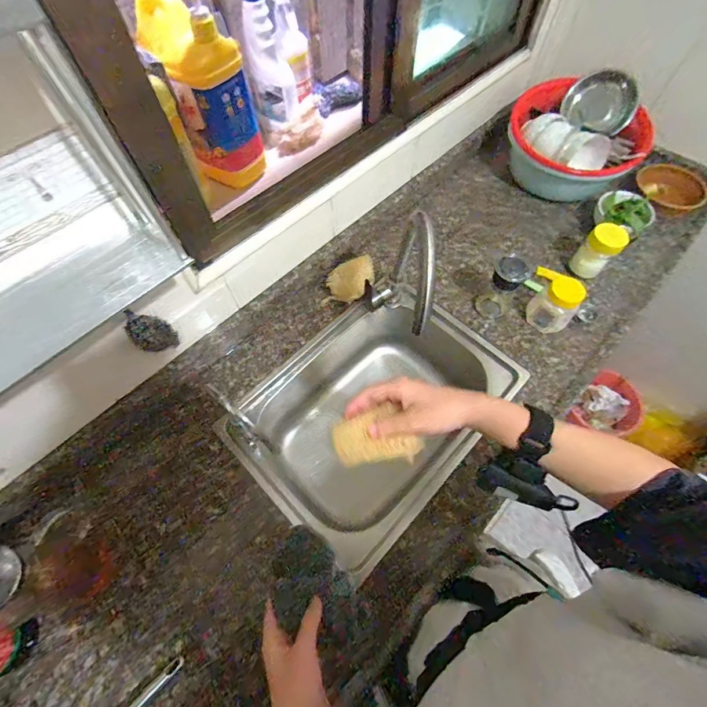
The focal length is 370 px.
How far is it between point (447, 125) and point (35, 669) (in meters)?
1.23

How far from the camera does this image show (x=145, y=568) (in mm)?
557

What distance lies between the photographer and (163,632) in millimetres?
525

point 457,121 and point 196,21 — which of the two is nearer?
point 196,21

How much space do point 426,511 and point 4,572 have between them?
0.60m

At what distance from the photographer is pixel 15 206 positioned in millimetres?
331

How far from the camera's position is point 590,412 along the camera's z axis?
1368 mm

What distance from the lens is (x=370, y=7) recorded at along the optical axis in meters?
0.56

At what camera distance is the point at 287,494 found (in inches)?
24.07

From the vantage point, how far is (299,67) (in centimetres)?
68.0

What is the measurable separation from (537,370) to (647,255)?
1.466ft

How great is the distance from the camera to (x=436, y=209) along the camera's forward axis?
893mm

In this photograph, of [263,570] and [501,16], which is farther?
[501,16]

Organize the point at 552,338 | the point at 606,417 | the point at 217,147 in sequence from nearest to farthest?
the point at 217,147 < the point at 552,338 < the point at 606,417

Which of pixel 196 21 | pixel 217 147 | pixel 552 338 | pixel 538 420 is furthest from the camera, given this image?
pixel 552 338

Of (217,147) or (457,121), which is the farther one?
(457,121)

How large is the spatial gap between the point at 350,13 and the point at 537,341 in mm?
828

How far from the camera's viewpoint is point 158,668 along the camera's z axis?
1.662ft

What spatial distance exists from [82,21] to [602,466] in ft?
2.02

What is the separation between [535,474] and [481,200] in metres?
0.76

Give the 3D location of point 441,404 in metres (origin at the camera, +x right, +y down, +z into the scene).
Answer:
(0.092, 0.052, 0.383)

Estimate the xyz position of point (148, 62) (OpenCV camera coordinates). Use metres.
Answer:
(-0.278, -0.395, 0.479)

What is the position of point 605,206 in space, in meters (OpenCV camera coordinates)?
(0.565, -0.332, 0.821)
